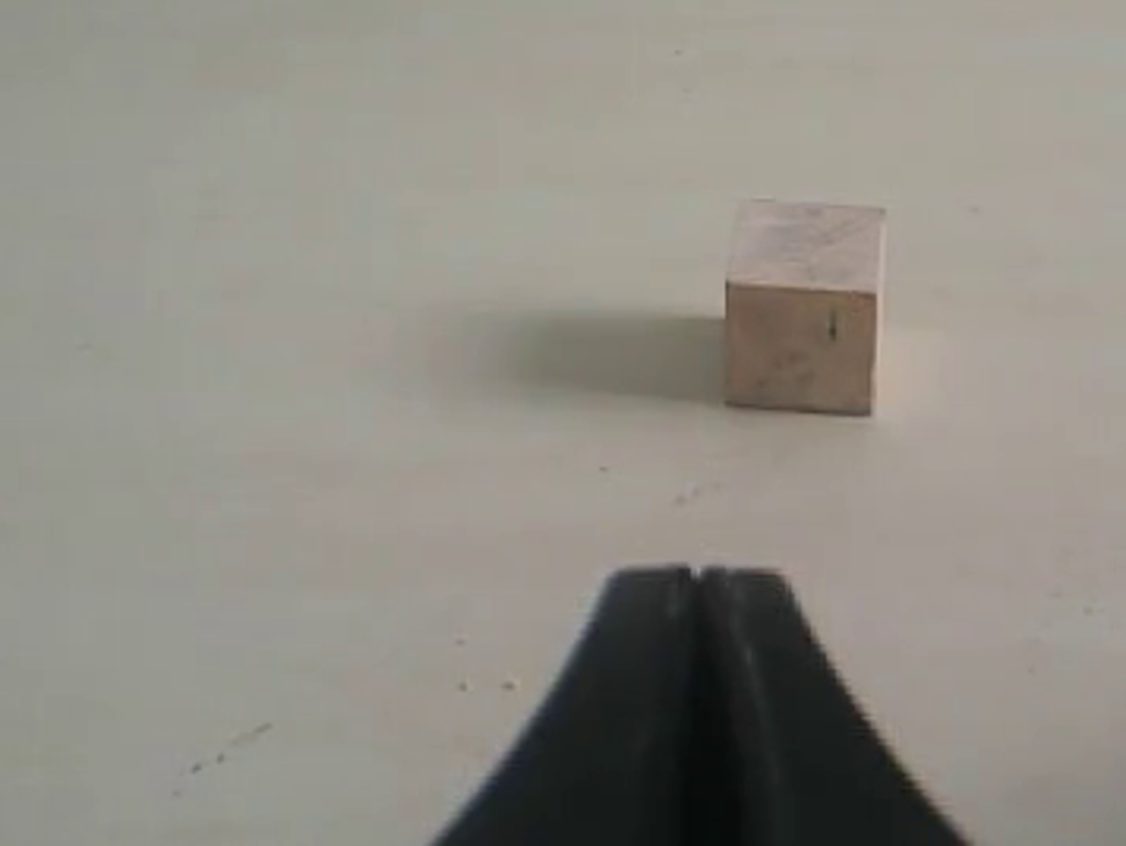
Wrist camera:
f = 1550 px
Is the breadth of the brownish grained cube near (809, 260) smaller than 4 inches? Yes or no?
Yes.
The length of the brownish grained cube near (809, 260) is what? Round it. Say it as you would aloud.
Two inches.
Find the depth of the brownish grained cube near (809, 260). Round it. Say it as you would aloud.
Fifteen inches.
